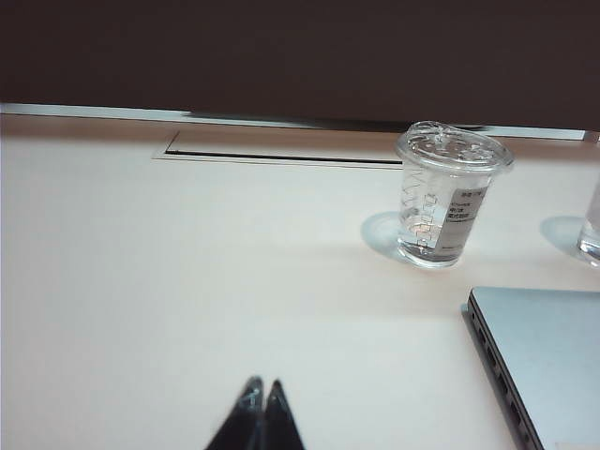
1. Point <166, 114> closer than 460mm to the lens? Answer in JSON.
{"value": false}
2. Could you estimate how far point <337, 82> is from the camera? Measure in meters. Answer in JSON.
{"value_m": 0.661}
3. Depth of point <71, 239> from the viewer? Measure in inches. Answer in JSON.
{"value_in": 15.7}
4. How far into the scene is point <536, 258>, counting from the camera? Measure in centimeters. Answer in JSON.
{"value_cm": 42.2}
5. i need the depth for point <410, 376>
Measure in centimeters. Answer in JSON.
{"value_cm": 28.7}
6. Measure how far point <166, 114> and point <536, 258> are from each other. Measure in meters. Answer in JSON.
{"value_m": 0.573}
